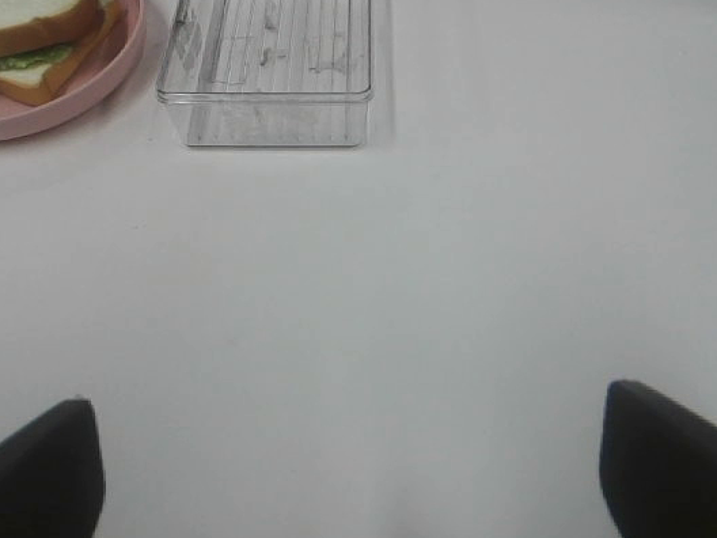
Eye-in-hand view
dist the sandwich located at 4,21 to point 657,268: 16.9 inches
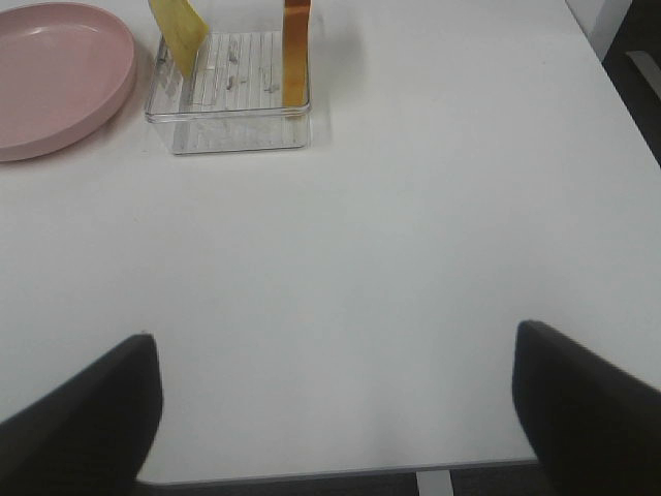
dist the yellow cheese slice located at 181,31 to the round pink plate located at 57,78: 4.9 inches
